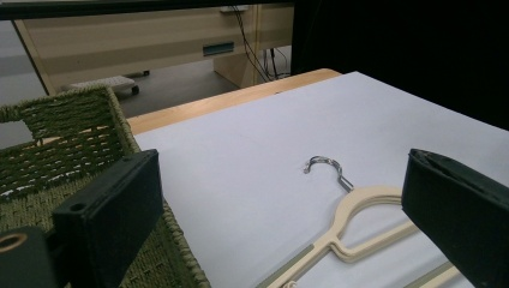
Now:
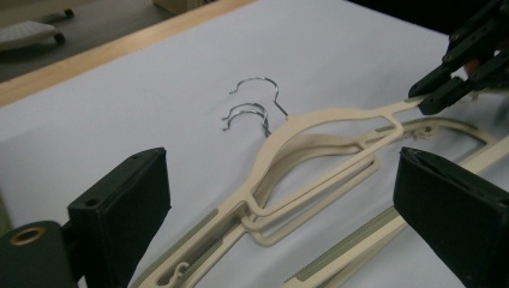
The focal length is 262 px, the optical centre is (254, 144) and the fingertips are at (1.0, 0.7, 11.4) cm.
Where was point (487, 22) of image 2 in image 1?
out of view
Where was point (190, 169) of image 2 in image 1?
[282, 200]
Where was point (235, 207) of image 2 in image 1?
[326, 244]
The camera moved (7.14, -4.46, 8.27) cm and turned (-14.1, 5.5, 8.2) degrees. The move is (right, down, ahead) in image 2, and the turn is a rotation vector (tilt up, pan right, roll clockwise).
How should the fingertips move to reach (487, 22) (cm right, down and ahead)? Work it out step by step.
In image 1: out of view, so can't triangulate
Depth by eye ≈ 23.5 cm
Right of the camera ≈ 21.1 cm
Down from the camera ≈ -11.1 cm
From the fingertips = (right, down, depth) - fingertips = (21.1, -11.1, 23.5) - (1.0, 0.7, 11.4) = (20.1, -11.8, 12.1) cm
Would closing now pinch that exact spot? no
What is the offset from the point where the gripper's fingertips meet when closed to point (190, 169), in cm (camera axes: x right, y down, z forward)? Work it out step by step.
In image 1: (282, 200)
Lens distortion: small
Without the rotation = (282, 200) rotated by (14.1, -5.5, -8.2) degrees = (259, 132)
Disparity in x = 259 - 190 = 69 px
Pixels from centre = 259 - 254 = 5 px
Depth = (focal length × move right - pixels from centre × move ahead) / disparity = (262 × 7.14 - 5 × 8.27) / 69 = (1870.68 - 41.35) / 69 = 1829.33 / 69 = 26.5 cm
Right of the camera = (x - centre x) × depth / focal length = (190 - 254) × 26.5 / 262 = -6.5 cm
Down from the camera = (y - centre y) × depth / focal length = (169 - 144) × 26.5 / 262 = 2.5 cm
From the fingertips = (right, down, depth) - fingertips = (-6.5, 2.5, 26.5) - (1.0, 0.7, 11.4) = (-7.5, 1.8, 15.1) cm
Would closing now pinch that exact spot? no
